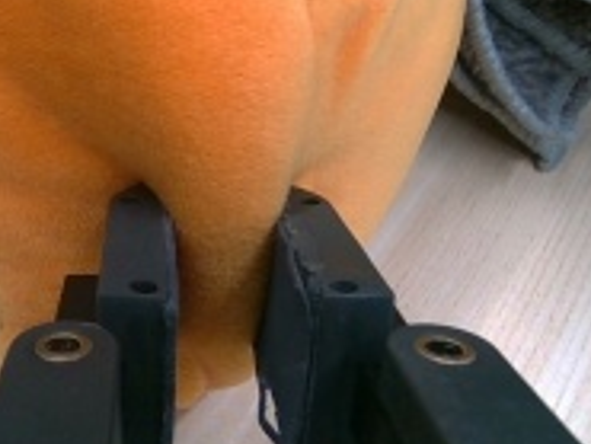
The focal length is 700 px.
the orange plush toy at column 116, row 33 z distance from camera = 0.09 meters.
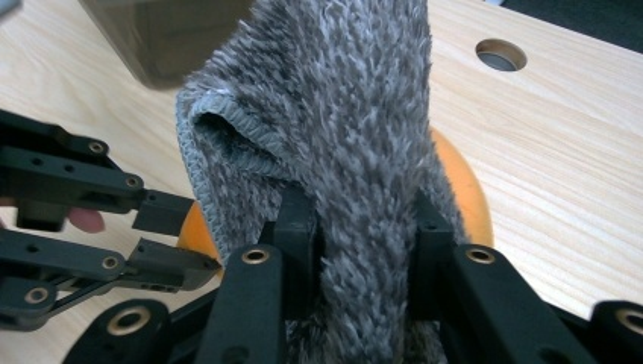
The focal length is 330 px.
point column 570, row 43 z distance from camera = 0.34 meters.
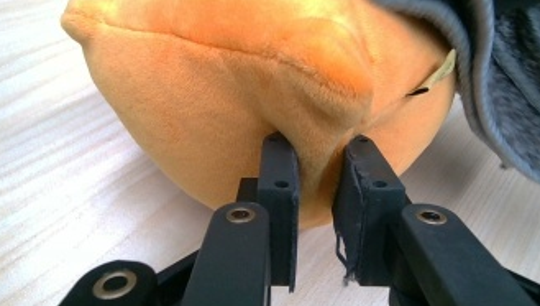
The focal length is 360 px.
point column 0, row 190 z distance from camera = 0.15 meters.
